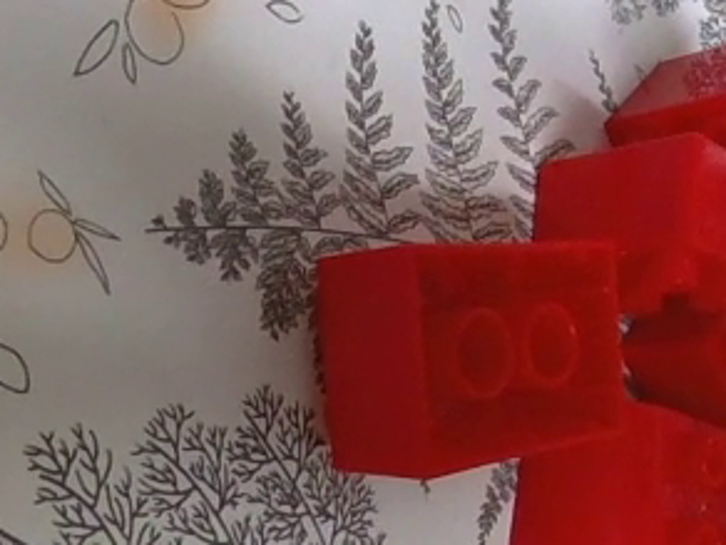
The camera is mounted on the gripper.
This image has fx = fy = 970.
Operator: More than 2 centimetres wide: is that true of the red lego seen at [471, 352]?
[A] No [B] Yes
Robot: B
